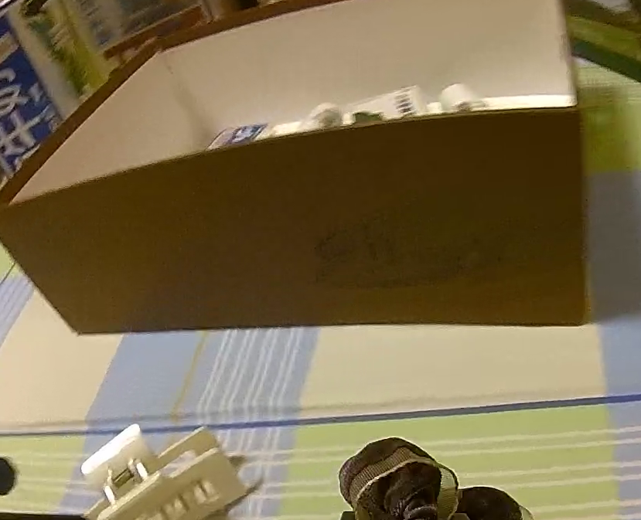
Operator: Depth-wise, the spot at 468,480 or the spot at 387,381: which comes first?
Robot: spot at 468,480
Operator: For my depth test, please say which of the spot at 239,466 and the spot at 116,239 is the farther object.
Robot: spot at 116,239
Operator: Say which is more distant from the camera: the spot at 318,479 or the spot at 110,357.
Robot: spot at 110,357
